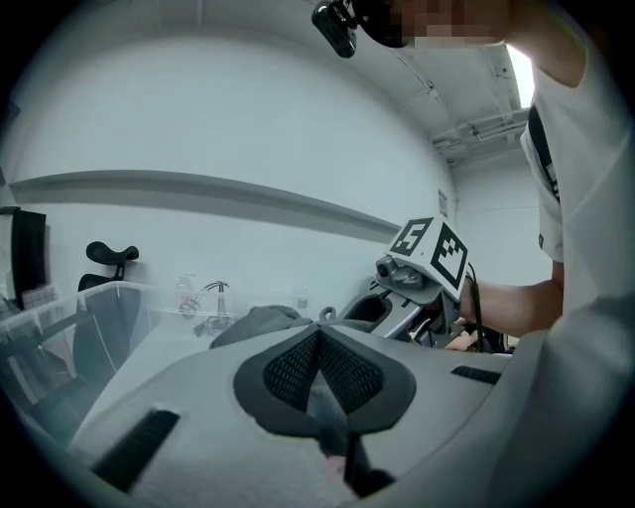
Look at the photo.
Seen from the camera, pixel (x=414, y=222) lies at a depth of 17.1 centimeters.
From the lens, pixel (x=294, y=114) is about 74.7 centimeters away.
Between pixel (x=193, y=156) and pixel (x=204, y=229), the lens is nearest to pixel (x=193, y=156).
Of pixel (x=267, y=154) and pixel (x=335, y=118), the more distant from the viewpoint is pixel (x=335, y=118).
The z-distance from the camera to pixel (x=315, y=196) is 83.4 centimeters.
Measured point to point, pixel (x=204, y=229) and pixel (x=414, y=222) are 93.0 centimeters apart.
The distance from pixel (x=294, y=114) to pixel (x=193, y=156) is 64.1 centimeters.
